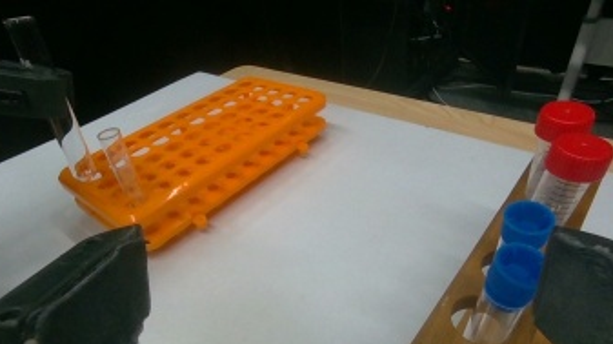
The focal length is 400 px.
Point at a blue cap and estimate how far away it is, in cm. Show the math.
Position in the image: (513, 277)
Edges: (505, 308), (521, 244)
Apparent span = √((521 - 505)² + (308 - 244)²) = 66 px
Real span ≈ 2.0 cm
Depth = focal length × real span / apparent span = 400 × 2.0 / 66 = 12.1 cm
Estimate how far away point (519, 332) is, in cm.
14.5
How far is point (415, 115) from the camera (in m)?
0.492
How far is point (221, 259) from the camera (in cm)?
31.1
